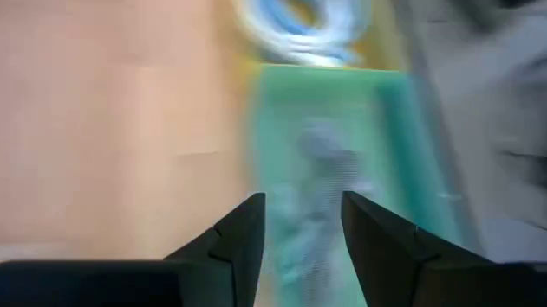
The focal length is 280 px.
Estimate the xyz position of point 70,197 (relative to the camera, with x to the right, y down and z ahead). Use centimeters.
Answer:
(-17.1, 3.7, 23.6)

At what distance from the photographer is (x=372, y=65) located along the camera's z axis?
1.158 ft

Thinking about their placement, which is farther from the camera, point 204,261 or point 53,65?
point 53,65

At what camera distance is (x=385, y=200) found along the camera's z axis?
33.1 centimetres

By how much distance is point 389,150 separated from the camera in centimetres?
34.8

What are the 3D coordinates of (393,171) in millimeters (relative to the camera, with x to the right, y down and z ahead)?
(147, 22, 343)

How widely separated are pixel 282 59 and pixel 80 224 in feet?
0.80

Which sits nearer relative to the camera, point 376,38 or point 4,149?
point 4,149

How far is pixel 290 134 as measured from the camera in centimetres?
31.5

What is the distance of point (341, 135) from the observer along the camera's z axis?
336 mm

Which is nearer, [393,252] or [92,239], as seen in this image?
[393,252]

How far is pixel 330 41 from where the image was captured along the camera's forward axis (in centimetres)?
31.5

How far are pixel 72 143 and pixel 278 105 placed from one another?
0.657ft

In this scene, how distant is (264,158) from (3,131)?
0.748 ft

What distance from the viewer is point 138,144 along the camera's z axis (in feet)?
0.87

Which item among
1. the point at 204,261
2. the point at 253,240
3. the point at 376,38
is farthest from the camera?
the point at 376,38

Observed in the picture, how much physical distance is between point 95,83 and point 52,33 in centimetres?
6.5

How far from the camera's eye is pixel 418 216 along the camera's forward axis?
314 mm

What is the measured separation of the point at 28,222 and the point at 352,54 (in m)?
0.37

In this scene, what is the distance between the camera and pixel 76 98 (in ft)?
0.86

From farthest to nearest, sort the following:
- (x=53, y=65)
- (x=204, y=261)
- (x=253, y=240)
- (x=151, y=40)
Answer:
1. (x=151, y=40)
2. (x=53, y=65)
3. (x=253, y=240)
4. (x=204, y=261)

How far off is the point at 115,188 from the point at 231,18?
0.761 feet

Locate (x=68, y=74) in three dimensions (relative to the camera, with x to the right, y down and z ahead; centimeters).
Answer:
(-19.3, -7.4, 26.5)
